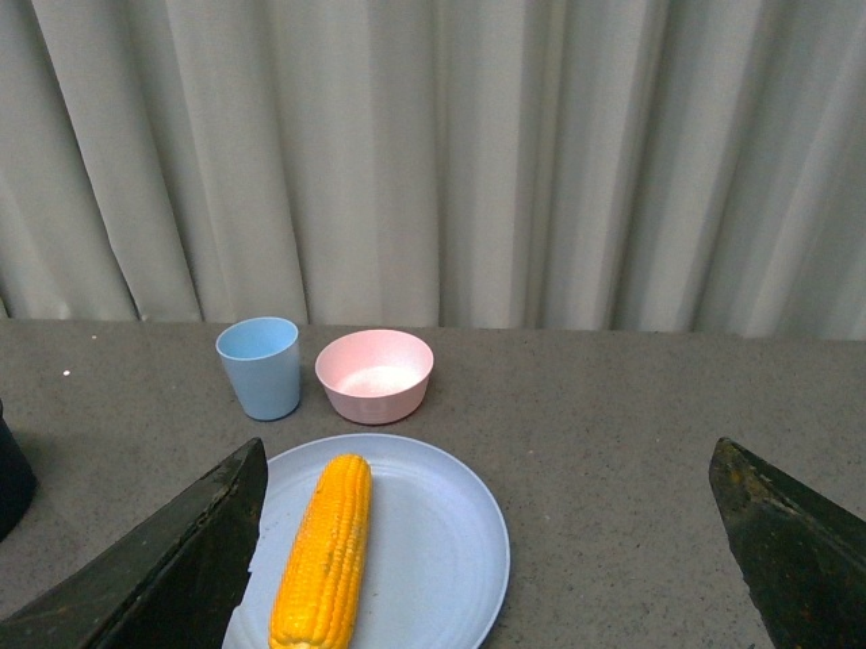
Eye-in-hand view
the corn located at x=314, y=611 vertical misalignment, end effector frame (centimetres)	23 down
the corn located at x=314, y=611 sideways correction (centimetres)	8 to the left
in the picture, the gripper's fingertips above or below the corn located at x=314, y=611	above
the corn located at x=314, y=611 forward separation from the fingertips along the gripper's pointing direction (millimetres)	112
